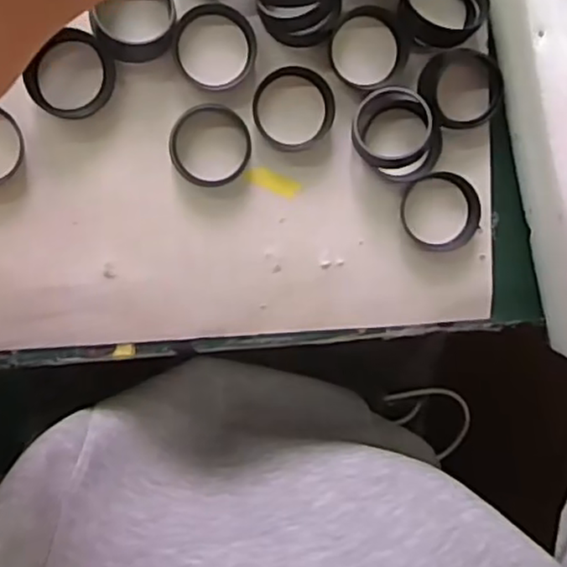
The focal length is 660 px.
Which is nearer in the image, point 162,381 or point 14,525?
point 14,525

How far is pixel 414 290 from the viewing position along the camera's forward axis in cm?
38.2

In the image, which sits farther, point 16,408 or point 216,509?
point 16,408

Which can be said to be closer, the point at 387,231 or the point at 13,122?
the point at 13,122

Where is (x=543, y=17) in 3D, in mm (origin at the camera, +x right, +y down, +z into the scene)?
(128, -131, 317)

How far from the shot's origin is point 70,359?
1.187 ft

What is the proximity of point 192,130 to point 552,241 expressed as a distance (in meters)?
0.20

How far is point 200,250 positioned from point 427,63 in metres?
0.16

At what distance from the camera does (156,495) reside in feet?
1.30

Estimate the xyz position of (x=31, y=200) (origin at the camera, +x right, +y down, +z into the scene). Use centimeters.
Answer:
(-13.3, -4.4, 34.4)

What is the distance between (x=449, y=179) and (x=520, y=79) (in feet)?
0.21

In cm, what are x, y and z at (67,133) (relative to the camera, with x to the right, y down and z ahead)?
(-11.3, -7.8, 34.0)

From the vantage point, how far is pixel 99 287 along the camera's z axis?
35.6 cm

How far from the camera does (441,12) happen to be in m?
0.36

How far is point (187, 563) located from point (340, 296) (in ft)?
0.55

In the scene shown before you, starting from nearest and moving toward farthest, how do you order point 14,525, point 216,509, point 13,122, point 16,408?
point 14,525
point 13,122
point 216,509
point 16,408

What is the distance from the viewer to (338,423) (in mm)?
492

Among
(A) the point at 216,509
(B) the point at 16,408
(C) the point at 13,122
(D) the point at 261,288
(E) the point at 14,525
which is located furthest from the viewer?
(B) the point at 16,408

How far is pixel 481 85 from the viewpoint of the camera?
1.206ft

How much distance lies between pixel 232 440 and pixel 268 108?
0.23m

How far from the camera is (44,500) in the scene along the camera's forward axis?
1.043 feet

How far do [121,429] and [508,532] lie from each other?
212 millimetres

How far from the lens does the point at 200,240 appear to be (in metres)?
0.36
